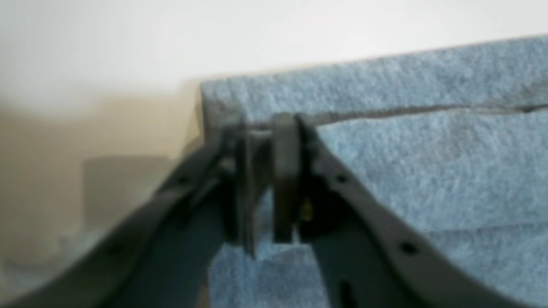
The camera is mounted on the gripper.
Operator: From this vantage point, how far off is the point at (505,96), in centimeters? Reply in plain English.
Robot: I'd say 16.7 centimetres.
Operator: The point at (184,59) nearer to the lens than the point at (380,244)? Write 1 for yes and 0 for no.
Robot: 0
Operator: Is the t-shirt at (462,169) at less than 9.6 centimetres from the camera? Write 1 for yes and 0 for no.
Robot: 0
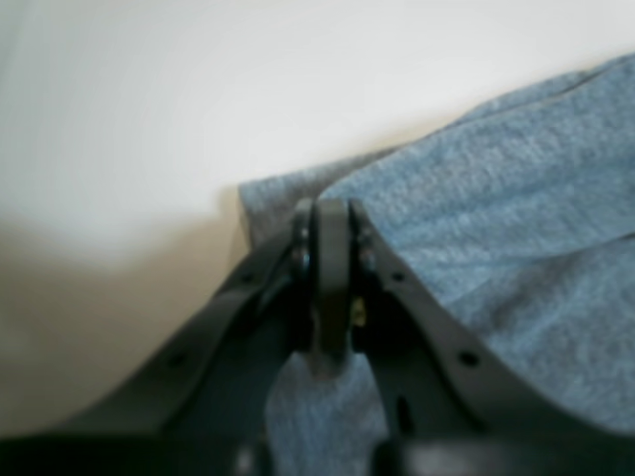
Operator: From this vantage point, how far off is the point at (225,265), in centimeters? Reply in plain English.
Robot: I'd say 18.3 centimetres.
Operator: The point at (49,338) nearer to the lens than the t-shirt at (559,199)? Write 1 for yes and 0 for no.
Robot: 0
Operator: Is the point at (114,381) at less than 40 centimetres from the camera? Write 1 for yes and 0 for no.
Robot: 1
